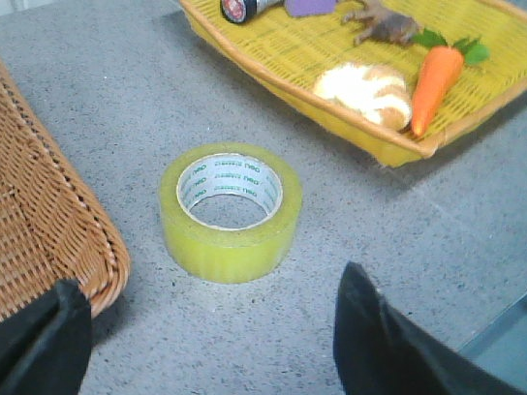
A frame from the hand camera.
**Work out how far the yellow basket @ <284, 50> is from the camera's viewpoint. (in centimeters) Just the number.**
56.9

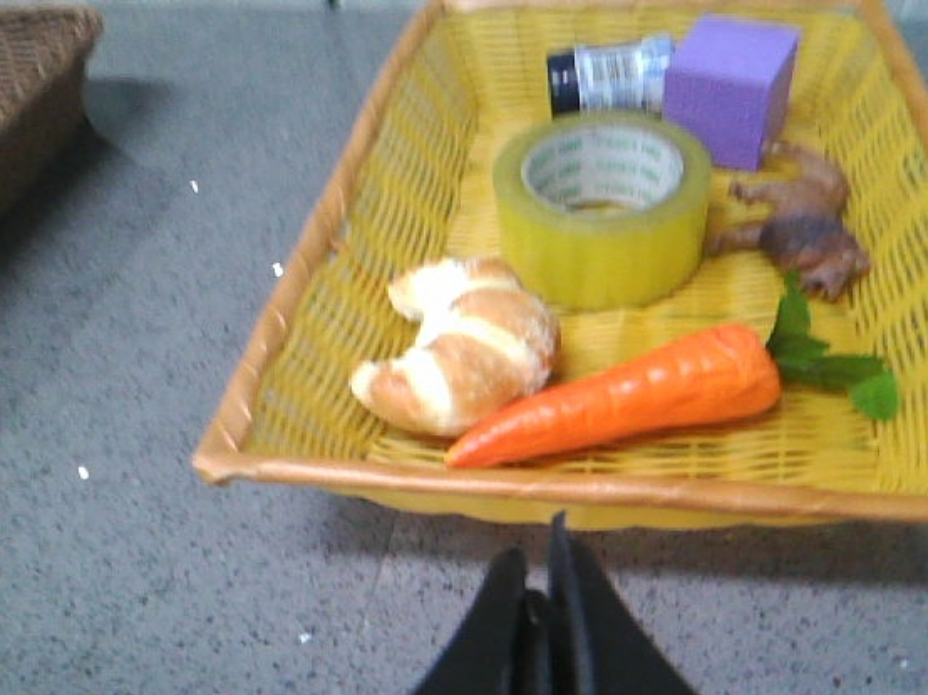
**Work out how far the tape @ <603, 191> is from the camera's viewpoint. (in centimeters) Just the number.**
46.4

